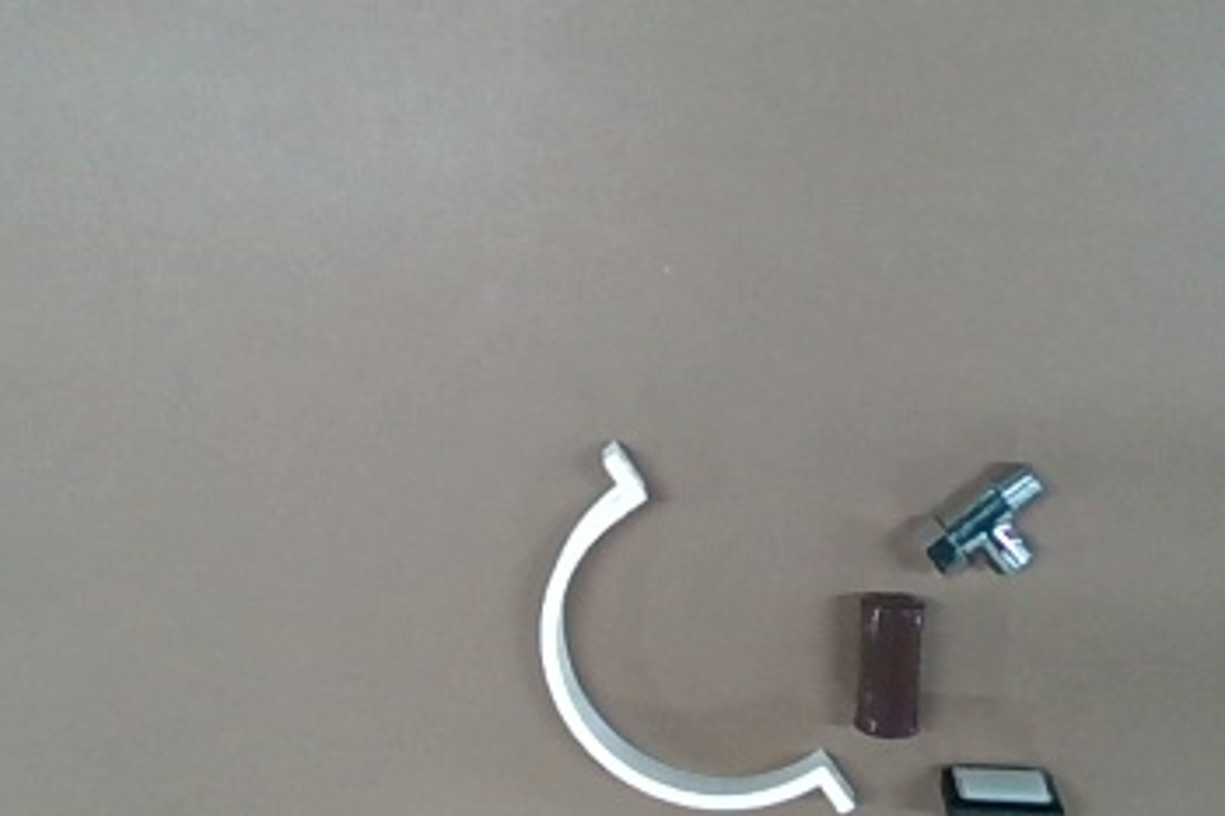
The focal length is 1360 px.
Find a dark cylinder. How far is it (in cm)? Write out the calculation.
Pixel: (890, 621)
Edges: (886, 737), (891, 594)
Size in the image = sqrt((891 - 886)^2 + (737 - 594)^2) = 143 px
Actual size ≈ 6.5 cm
Distance from the camera = focal length * actual size / size in the image = 1360 * 6.5 / 143 = 61.8 cm
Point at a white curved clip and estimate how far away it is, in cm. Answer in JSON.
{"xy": [642, 772], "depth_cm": 63.5}
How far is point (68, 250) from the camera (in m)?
0.643
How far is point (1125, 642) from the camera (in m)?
0.618
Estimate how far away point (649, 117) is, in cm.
60.4
